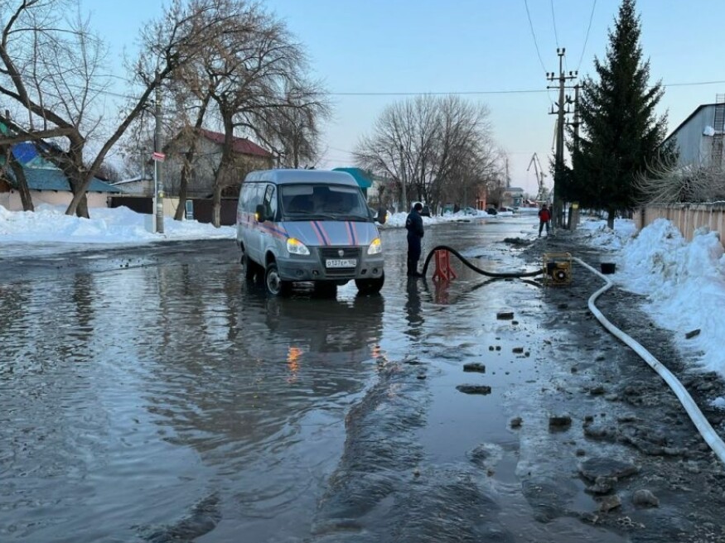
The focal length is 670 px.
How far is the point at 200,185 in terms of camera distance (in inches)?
2658

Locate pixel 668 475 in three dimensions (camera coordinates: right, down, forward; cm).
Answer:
(204, 136, 440)

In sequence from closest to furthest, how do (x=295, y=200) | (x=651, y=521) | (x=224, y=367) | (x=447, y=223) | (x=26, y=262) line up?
1. (x=651, y=521)
2. (x=224, y=367)
3. (x=295, y=200)
4. (x=26, y=262)
5. (x=447, y=223)

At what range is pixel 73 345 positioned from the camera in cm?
850

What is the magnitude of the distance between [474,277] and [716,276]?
758 centimetres

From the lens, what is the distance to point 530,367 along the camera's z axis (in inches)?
298

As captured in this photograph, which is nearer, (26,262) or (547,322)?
(547,322)

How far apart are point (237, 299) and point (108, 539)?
9.40m

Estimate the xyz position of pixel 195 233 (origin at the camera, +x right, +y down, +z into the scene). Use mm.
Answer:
(-9179, -2110, 37595)

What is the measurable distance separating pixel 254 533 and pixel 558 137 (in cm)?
4439

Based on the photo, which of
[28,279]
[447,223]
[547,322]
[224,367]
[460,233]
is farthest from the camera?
[447,223]

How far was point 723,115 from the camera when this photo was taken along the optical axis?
177 ft

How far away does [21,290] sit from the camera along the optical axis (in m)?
13.9

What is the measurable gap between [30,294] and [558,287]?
36.0 ft

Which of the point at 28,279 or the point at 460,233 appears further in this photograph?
the point at 460,233

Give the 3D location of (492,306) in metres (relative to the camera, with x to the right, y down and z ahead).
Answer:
(2.39, 0.65, 12.26)

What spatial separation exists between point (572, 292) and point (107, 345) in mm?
9485

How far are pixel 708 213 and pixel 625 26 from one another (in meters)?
23.7

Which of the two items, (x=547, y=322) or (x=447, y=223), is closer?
(x=547, y=322)

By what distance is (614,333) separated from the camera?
355 inches

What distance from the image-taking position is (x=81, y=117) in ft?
111

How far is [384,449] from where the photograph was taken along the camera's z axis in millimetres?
4947

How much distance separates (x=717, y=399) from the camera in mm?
5775
